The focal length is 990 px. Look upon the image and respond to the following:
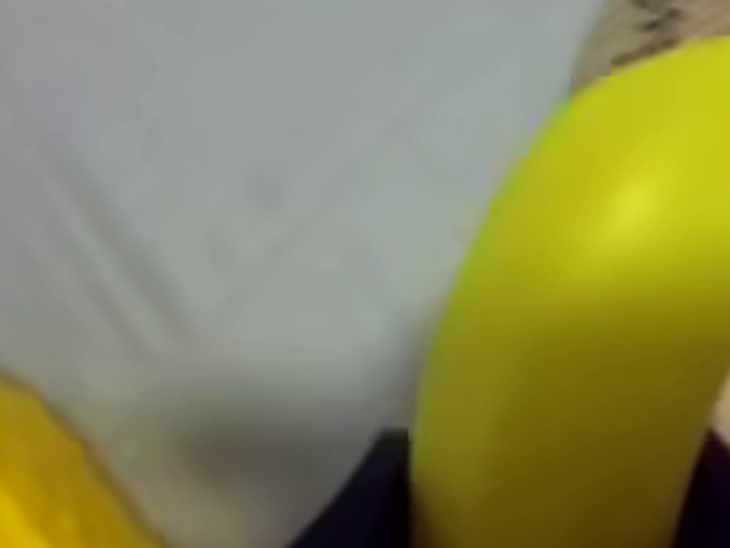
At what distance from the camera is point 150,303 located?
403 millimetres

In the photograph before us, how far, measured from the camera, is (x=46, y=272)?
0.42 m

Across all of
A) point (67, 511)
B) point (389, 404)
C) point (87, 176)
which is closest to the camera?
point (67, 511)

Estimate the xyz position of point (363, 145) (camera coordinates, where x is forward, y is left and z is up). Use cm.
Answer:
(38.1, 0.1, 5.0)

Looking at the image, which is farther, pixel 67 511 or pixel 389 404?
pixel 389 404

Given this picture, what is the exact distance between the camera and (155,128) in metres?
0.41

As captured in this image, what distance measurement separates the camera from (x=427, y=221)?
371mm

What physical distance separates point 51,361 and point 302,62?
0.17m

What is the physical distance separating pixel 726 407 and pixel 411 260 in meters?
0.13

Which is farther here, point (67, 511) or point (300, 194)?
point (300, 194)

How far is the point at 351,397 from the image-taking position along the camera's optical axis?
0.37 meters

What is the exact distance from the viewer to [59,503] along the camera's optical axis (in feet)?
1.06

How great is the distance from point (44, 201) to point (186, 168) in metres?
0.07

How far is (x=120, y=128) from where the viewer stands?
1.355 ft

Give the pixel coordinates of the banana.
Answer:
[655,287]

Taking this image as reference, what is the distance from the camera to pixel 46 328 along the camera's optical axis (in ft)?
1.38

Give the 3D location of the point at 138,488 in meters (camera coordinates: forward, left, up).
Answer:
(0.402, 0.098, -0.090)

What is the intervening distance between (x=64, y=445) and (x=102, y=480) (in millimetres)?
20
